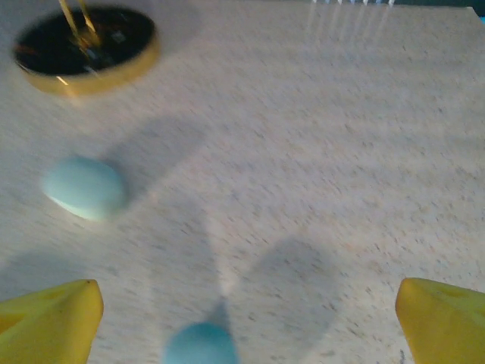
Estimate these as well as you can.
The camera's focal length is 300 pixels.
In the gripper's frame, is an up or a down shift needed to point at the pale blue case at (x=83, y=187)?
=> down
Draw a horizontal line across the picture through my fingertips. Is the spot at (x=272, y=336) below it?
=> yes
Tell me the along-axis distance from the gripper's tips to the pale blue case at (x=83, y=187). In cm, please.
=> around 11.9 cm
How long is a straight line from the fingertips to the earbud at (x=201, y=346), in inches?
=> around 3.2 in
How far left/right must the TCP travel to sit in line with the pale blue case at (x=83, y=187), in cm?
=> left by 11.6 cm
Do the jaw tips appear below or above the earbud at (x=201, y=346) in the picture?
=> above
